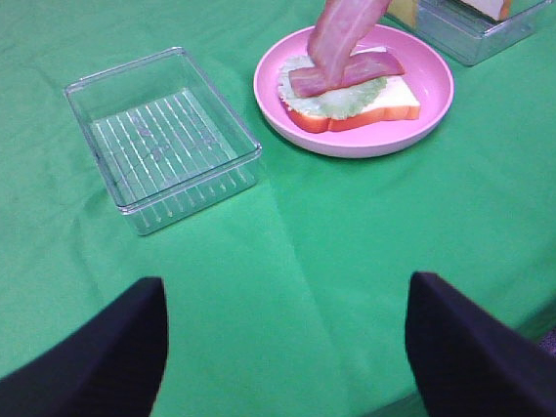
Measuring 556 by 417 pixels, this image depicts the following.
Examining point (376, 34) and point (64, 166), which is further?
point (376, 34)

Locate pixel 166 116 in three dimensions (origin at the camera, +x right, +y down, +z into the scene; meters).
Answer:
(-0.122, -0.101, 0.528)

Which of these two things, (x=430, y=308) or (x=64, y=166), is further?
(x=64, y=166)

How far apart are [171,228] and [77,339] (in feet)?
1.157

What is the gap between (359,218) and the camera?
435 mm

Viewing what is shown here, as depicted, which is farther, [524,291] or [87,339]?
[524,291]

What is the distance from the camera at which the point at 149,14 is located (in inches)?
25.94

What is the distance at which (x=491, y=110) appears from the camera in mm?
513

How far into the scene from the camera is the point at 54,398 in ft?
0.232

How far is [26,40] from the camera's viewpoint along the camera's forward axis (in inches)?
24.78

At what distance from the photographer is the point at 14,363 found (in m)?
0.369

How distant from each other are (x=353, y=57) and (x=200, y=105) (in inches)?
7.03

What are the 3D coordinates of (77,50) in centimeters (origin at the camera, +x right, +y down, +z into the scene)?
(-25.4, -20.1, 61.1)

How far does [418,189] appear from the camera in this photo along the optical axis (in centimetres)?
45.1

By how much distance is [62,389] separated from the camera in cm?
7.3

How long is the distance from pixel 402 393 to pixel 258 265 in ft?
0.478

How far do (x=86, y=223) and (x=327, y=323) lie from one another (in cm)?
23.5

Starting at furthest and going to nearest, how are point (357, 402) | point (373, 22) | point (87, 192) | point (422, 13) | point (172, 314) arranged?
point (422, 13) → point (87, 192) → point (373, 22) → point (172, 314) → point (357, 402)

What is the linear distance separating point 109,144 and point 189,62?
12.0 centimetres

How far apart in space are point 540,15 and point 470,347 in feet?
2.018

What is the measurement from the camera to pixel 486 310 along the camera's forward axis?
378 millimetres

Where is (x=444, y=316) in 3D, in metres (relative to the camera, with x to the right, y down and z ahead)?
(0.033, 0.022, 0.098)

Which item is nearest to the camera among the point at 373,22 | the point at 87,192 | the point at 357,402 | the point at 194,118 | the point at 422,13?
the point at 357,402
